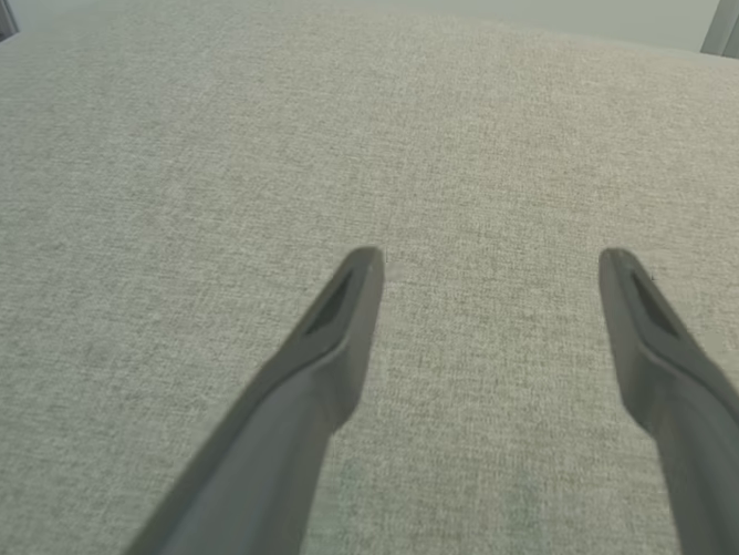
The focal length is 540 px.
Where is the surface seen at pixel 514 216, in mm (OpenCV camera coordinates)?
(57, -24, 205)

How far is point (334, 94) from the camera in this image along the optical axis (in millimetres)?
266

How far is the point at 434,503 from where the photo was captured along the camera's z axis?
0.465 ft

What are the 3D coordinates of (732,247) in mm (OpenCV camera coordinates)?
(143, -11, 191)

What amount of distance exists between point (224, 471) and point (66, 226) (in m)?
0.170

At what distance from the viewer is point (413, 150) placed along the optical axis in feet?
0.771

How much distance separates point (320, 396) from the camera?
0.085m

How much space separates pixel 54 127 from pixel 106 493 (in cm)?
17.3

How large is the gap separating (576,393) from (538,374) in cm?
1.3

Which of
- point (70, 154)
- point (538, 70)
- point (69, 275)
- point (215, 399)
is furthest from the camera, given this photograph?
point (538, 70)

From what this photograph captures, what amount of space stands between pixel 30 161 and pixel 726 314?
273mm

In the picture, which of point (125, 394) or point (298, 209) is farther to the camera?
point (298, 209)

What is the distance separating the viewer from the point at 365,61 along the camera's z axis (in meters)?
0.292

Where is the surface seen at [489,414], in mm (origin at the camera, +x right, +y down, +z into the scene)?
(34, 39, 155)

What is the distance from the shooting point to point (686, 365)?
0.074 m

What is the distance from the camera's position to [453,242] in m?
0.197

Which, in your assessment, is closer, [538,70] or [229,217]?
[229,217]

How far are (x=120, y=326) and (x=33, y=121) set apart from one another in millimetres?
135

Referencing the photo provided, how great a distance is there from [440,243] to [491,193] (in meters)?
0.036

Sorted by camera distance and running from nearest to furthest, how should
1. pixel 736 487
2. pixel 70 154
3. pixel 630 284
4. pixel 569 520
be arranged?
pixel 736 487 → pixel 630 284 → pixel 569 520 → pixel 70 154

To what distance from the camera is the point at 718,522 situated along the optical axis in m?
0.059

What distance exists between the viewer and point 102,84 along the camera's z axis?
10.99 inches

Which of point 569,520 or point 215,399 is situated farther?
point 215,399
